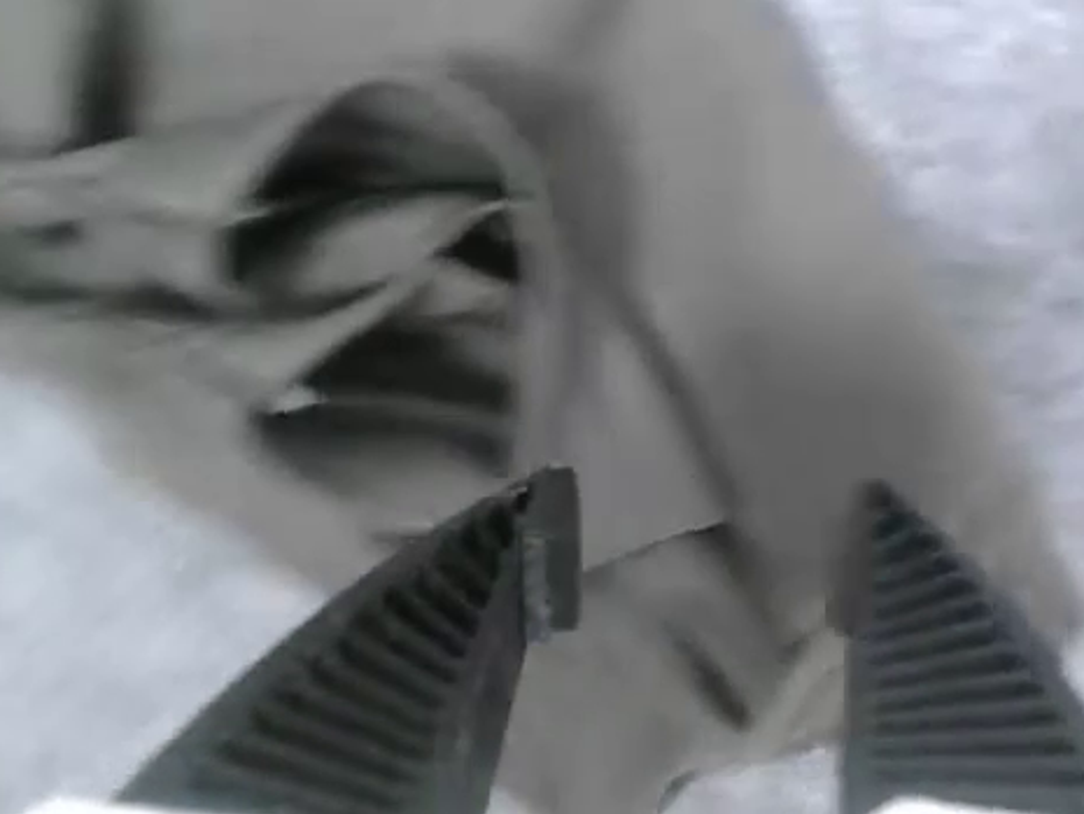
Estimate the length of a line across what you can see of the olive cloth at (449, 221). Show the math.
Real size ~ 12.8 cm
Edges: (96, 407), (793, 41)
Apparent size = sqrt((793 - 96)**2 + (407 - 41)**2) = 787 px
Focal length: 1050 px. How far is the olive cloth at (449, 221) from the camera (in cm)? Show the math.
Distance from the camera = focal length * real size / apparent size = 1050 * 12.8 / 787 = 17.1 cm
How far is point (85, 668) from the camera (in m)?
0.190
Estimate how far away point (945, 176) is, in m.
0.177
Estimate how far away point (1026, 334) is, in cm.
18.7
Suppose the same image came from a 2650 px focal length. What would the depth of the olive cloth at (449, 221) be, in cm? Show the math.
Distance from the camera = focal length * real size / apparent size = 2650 * 12.8 / 787 = 43.1 cm
